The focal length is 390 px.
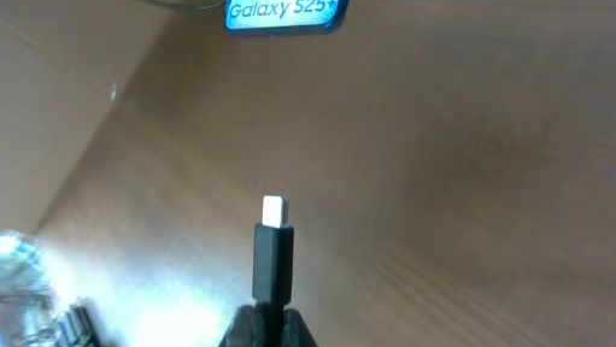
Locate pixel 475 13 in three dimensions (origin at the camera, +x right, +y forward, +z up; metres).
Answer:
(0.180, 0.440, 0.172)

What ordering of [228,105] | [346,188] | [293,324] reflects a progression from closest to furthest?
[293,324], [346,188], [228,105]

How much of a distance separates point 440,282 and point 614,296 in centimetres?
11.3

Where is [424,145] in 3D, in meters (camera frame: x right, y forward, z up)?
(0.116, 0.404, 0.028)

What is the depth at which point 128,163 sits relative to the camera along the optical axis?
0.739 metres

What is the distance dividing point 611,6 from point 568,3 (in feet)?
0.112

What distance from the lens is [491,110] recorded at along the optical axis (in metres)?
0.382

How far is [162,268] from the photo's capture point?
548mm

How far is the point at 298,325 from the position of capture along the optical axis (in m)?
0.080

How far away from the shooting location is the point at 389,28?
50.2 centimetres

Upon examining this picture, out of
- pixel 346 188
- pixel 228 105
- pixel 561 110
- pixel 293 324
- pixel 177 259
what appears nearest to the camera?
pixel 293 324

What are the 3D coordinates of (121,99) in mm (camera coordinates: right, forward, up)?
(-440, 890, 175)

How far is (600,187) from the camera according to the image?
0.308 metres

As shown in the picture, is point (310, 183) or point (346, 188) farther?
point (310, 183)

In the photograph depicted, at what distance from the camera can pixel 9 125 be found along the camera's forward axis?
0.772 m

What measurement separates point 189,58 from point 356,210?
0.539m

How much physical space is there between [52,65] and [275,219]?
2.948 feet

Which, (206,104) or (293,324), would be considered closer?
(293,324)

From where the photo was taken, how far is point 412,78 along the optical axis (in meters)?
0.449

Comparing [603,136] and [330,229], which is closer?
[603,136]

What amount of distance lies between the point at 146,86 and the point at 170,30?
0.156 metres

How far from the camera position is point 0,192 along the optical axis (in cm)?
80.7

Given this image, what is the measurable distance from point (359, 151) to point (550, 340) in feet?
0.795
